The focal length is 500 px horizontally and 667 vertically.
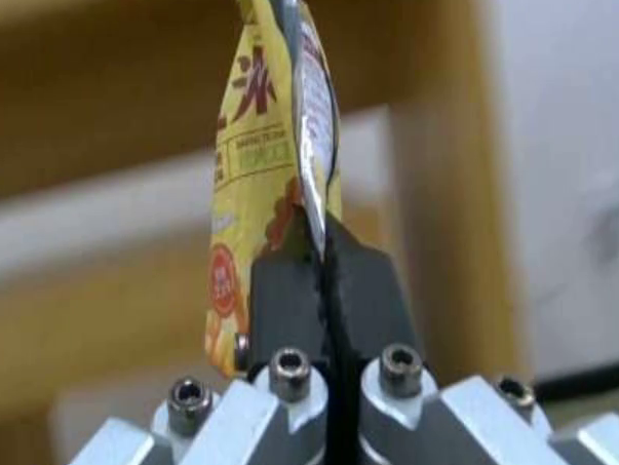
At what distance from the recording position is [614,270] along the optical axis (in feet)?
3.936

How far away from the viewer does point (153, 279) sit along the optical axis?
491 mm

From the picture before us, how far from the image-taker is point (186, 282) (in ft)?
1.618

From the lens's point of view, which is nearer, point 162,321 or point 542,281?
point 162,321

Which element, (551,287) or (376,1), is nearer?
(376,1)

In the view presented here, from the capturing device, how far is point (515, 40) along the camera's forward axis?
116.2 cm

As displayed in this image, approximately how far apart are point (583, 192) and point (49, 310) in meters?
1.137

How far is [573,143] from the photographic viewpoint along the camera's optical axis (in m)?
1.179

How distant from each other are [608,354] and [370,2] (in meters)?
0.979

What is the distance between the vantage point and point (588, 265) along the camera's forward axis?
1.197 m

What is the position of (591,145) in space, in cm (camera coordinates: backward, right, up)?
(-118.0, 63.6, 14.8)

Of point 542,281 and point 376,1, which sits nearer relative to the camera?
point 376,1

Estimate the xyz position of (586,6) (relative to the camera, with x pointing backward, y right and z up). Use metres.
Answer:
(-1.161, 0.614, 0.377)

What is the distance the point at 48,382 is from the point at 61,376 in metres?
0.014

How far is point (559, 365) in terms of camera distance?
1.210m

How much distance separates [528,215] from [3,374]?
1.083 meters

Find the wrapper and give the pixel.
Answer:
(268, 169)

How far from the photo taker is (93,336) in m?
0.493
